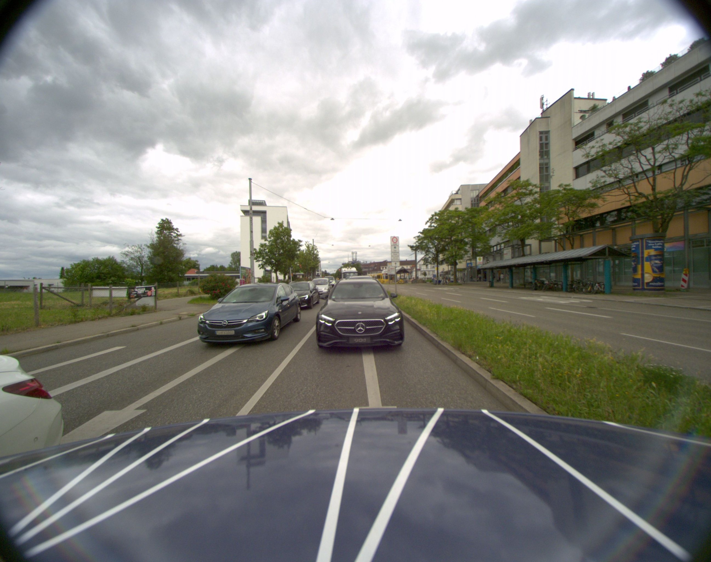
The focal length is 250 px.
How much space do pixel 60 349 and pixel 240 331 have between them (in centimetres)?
490

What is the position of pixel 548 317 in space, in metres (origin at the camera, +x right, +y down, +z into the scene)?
(8.26, 1.45, 10.77)

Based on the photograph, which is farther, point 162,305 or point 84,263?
point 84,263

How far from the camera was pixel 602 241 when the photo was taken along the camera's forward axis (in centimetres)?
2768

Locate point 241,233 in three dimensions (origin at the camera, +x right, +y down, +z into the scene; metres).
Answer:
(-34.56, -15.19, 74.83)

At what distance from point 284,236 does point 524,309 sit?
25618 millimetres

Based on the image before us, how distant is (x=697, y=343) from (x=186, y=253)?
63146mm

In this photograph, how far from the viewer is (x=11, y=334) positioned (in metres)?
7.18

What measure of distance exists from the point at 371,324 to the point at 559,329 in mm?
7170

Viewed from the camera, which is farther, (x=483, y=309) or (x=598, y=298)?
(x=598, y=298)

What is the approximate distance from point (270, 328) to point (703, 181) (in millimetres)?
34483

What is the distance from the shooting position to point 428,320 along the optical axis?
24.6 ft

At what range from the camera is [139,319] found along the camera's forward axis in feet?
34.5

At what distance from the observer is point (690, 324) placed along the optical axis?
929cm

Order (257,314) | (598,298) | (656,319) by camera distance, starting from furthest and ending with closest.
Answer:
1. (598,298)
2. (656,319)
3. (257,314)

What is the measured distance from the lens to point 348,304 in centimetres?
651

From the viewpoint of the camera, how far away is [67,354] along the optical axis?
6.12 metres

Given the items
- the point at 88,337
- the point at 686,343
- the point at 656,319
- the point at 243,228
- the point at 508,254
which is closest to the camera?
the point at 686,343

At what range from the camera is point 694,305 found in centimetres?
1304

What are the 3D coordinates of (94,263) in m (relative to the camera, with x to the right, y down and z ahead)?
(-40.96, -3.18, 38.98)

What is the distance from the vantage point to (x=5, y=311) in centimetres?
1171

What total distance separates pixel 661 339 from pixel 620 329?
1.32m
